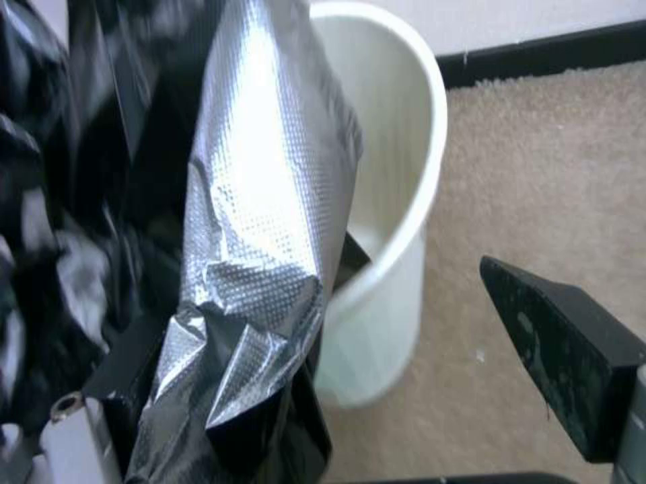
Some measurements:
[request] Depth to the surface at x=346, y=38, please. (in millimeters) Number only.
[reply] 335
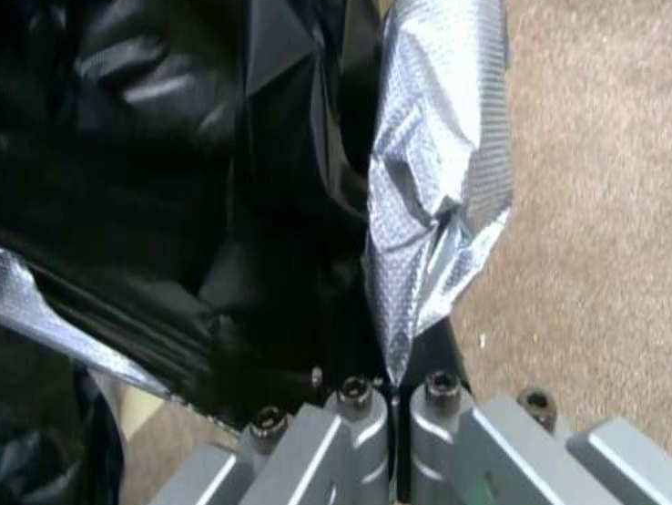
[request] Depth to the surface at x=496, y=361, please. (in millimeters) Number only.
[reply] 407
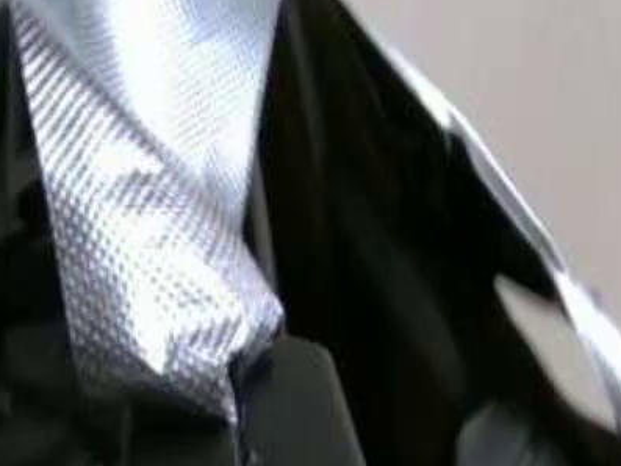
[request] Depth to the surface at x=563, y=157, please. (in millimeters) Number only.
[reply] 538
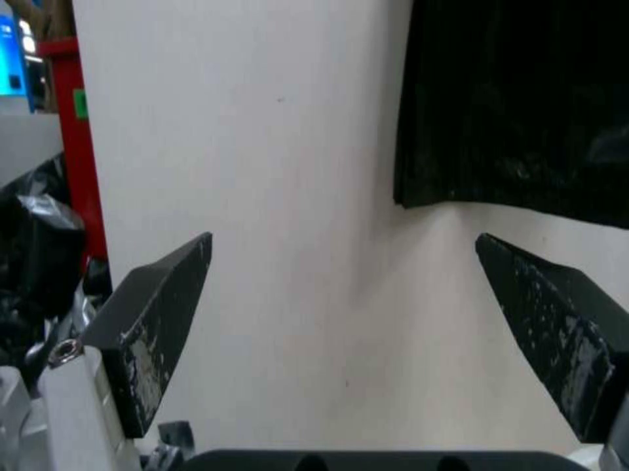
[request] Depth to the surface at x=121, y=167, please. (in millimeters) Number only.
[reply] 452
